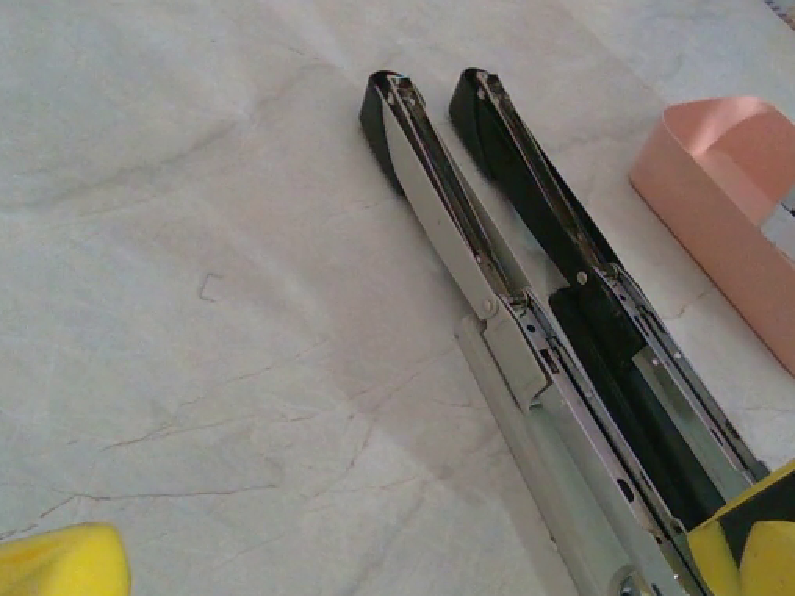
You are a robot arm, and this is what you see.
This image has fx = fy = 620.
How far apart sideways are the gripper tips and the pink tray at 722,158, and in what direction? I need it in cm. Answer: 20.7 cm to the right.
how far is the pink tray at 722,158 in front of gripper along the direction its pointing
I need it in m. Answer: Approximately 0.371 m.
